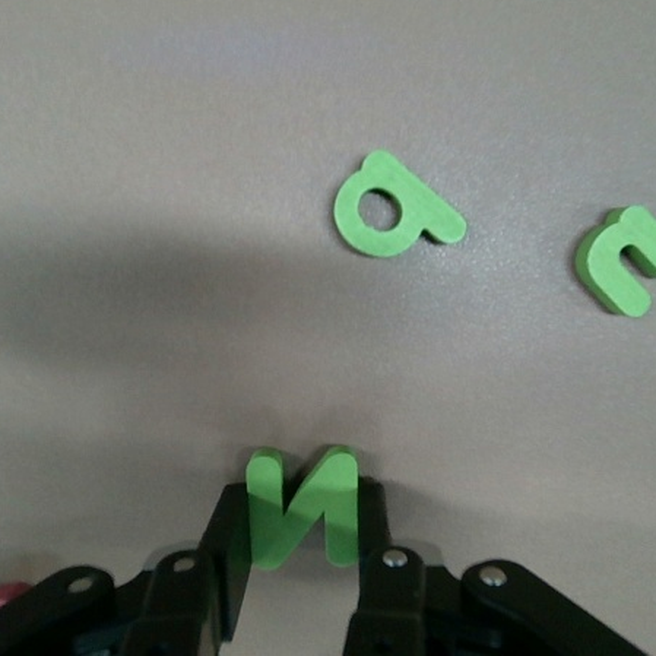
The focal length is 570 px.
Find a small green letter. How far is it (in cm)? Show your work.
Position in the image: (422, 209)
Opposite edges: (365, 254), (424, 185)
Apparent size = √((424 - 365)² + (254 - 185)²) = 91 px
Real size ≈ 2.3 cm
Distance from the camera = focal length × real size / apparent size = 570 × 2.3 / 91 = 14.4 cm
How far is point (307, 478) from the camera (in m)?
0.148
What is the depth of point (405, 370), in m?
0.155
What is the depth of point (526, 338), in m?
0.157
